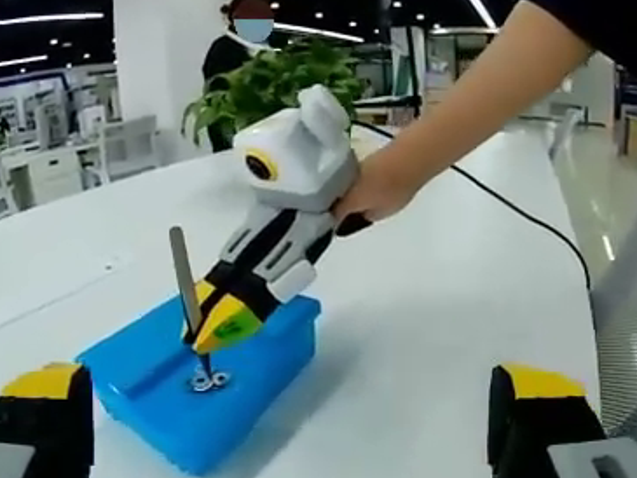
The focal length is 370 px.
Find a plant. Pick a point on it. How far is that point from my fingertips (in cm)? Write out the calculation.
Where the fingertips would meet: at (299, 377), depth: about 11.6 cm
Plant: at (239, 98), depth: about 73.9 cm
Forward = object depth - fingertip depth = 73.9 - 11.6 = 62.3 cm
Right of the fingertips: about -10.5 cm
Down from the fingertips: about -27.9 cm
Straight-line distance = sqrt(forward^2 + right^2 + down^2) = sqrt(62.3^2 + (-10.5)^2 + (-27.9)^2) = 69.1 cm
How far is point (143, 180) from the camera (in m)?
1.05
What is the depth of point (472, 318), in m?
0.32
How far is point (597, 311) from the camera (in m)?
0.28
